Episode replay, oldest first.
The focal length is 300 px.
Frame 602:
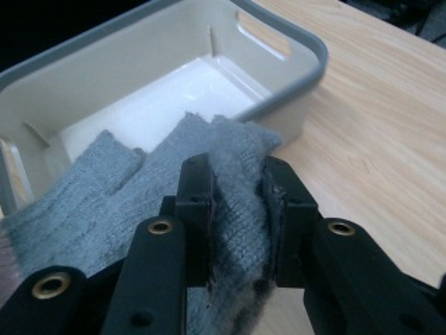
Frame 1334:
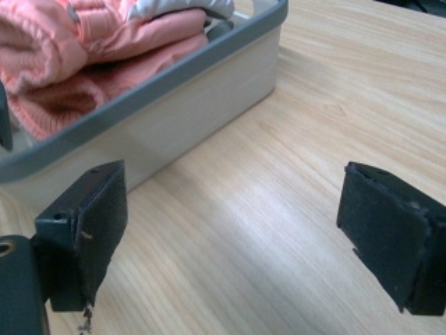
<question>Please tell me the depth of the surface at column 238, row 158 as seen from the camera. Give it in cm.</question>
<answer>Approximately 25.7 cm</answer>
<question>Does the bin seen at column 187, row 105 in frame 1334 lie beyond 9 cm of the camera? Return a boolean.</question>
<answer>True</answer>
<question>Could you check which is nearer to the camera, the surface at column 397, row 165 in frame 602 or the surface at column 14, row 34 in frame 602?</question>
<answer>The surface at column 397, row 165 in frame 602</answer>
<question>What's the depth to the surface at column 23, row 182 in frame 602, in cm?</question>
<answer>Approximately 24.1 cm</answer>
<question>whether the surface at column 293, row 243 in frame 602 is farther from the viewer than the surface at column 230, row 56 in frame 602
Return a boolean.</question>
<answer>False</answer>
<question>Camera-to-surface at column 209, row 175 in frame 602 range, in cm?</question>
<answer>Approximately 9.2 cm</answer>
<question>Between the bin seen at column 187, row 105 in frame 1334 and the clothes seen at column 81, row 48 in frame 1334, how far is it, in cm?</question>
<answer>Approximately 8.1 cm</answer>
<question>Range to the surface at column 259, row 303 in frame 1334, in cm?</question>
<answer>Approximately 18.4 cm</answer>
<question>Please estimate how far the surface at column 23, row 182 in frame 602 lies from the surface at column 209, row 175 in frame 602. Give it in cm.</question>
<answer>Approximately 22.1 cm</answer>
